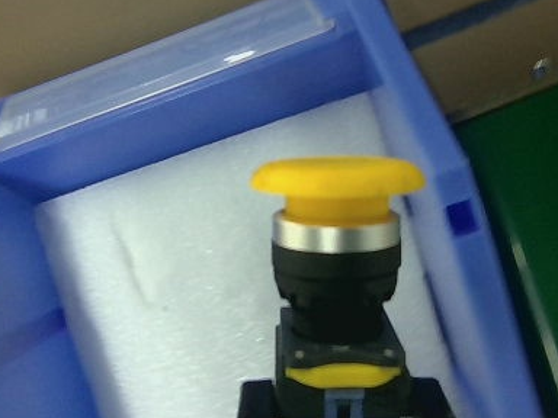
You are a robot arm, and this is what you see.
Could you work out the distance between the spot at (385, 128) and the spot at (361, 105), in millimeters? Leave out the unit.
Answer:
27
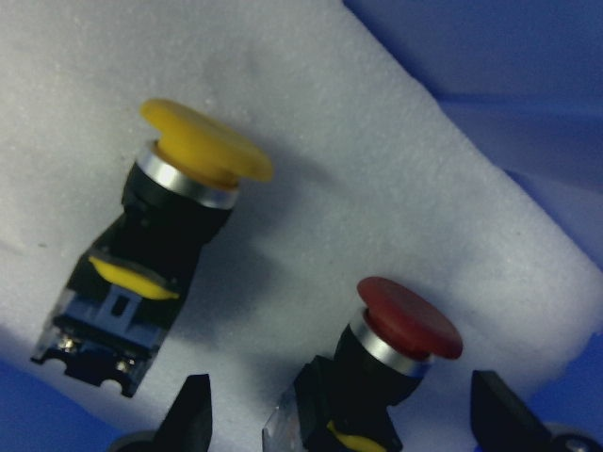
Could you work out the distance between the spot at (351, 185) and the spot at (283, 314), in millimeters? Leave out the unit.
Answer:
52
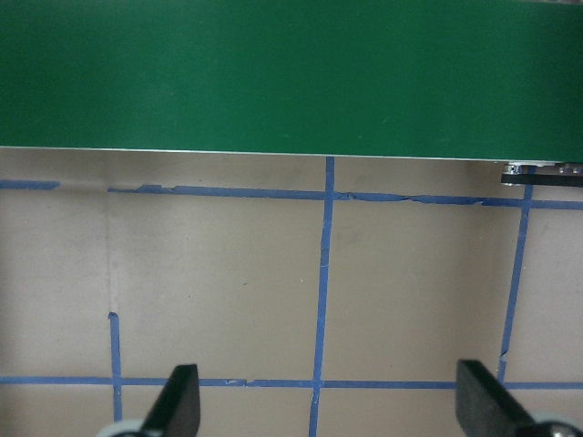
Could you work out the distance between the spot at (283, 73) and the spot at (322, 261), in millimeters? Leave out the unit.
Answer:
220
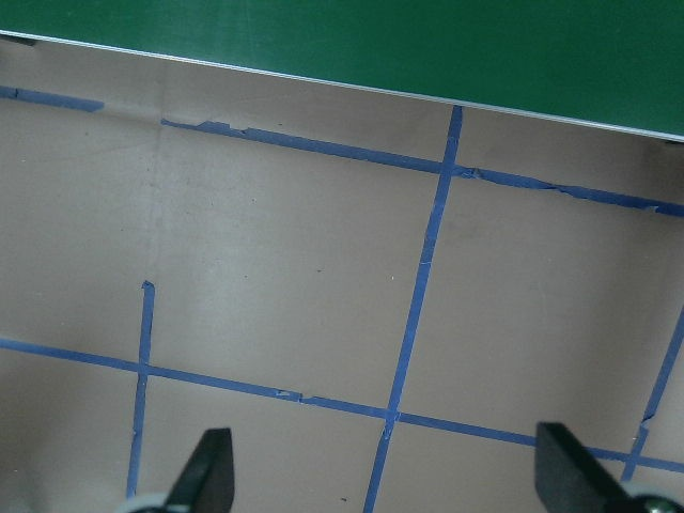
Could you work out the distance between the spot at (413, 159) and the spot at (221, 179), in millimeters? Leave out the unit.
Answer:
168
